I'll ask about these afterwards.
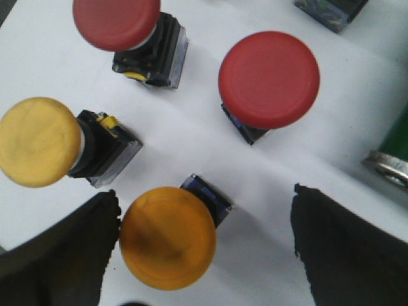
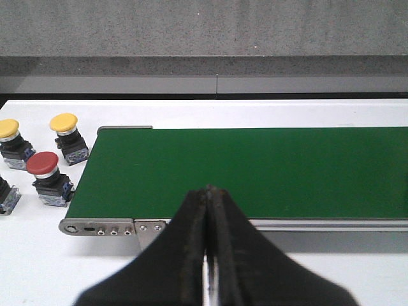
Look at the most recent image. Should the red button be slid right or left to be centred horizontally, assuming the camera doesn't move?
right
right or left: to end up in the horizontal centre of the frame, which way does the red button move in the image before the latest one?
left
